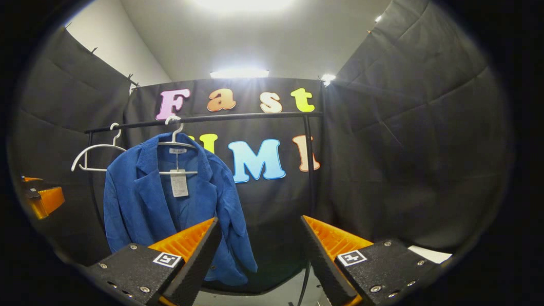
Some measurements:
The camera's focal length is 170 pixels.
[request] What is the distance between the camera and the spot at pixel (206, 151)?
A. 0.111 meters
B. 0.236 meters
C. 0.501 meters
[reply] C.
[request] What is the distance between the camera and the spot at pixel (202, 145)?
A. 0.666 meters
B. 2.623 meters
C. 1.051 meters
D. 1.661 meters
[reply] C.
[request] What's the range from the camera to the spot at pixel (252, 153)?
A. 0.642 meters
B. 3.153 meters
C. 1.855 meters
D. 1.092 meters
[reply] D.
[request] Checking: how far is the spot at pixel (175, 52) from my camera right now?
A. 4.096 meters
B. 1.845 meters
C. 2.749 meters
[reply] B.
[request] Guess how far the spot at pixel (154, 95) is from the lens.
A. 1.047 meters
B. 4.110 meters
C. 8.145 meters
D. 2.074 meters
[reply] A.
